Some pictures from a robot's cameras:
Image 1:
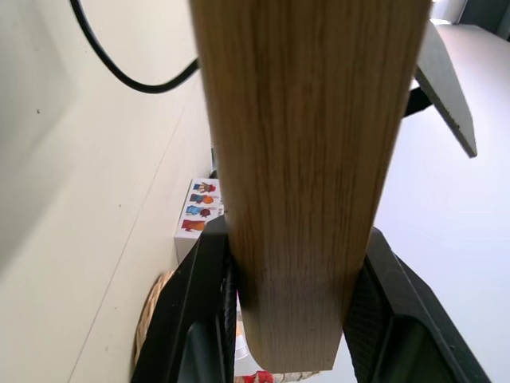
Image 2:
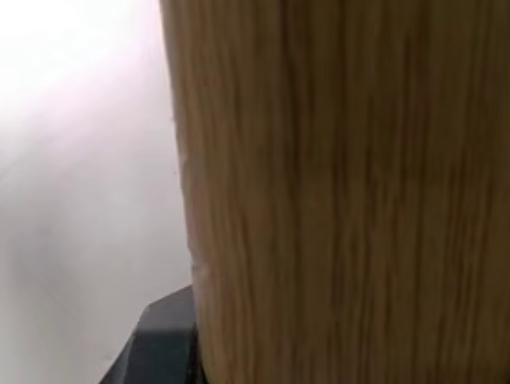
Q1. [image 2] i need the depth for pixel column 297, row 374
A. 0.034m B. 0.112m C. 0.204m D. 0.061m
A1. D

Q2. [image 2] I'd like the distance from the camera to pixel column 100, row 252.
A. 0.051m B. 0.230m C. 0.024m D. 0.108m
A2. B

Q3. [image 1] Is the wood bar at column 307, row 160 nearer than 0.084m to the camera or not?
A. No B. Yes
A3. B

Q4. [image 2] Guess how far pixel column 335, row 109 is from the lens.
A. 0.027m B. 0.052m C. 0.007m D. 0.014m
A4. B

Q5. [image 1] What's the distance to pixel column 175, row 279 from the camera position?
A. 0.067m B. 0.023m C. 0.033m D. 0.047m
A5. A

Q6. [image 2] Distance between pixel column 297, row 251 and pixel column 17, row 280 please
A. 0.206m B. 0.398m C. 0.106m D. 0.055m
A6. A

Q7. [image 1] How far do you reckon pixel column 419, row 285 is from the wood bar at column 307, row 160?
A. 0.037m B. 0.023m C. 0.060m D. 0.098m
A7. A

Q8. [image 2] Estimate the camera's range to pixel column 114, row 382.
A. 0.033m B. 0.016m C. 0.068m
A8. C

